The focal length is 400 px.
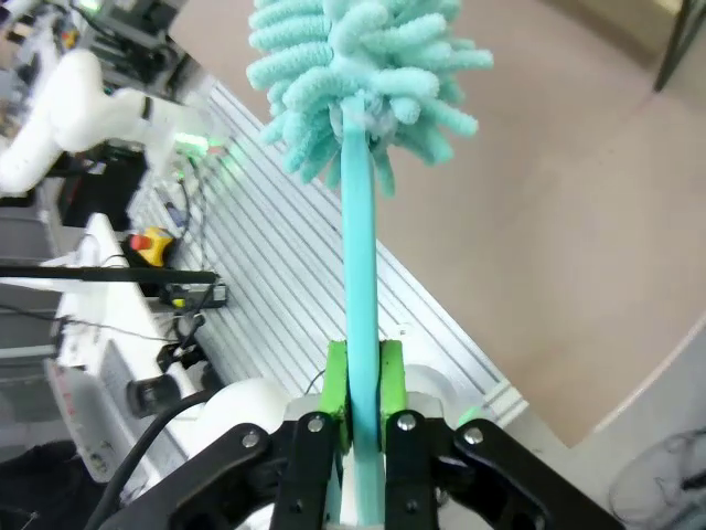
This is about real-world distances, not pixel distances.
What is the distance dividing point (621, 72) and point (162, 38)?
231.3 centimetres

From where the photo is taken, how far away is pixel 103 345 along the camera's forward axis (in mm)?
934

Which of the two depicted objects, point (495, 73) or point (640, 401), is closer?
point (495, 73)

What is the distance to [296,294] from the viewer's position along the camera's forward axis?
2.513 feet

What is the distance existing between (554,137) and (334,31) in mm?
402

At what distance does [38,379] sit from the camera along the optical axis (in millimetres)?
2263

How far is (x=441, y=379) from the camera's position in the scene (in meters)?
0.60

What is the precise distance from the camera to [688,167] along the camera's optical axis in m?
0.34

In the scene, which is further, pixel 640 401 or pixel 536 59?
pixel 640 401

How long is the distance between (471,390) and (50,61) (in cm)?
258.4

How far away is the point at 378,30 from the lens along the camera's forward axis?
117 millimetres

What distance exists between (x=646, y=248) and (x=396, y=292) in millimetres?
400

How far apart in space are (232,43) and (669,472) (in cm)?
179.5

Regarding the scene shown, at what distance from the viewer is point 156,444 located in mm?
810

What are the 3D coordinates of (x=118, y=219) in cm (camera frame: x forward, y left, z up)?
(208.2, 139.3, 31.8)

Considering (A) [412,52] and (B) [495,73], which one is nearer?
(A) [412,52]

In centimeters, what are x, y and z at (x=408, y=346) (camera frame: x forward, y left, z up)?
(64.7, -9.3, -12.2)

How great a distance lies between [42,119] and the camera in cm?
58.3

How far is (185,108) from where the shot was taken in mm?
843

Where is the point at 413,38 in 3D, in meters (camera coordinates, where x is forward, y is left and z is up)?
(0.118, -0.021, 0.079)

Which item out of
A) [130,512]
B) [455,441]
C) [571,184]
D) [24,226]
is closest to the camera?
[130,512]

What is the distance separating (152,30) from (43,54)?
786 millimetres

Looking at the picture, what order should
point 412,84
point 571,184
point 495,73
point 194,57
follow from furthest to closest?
point 194,57 → point 495,73 → point 571,184 → point 412,84
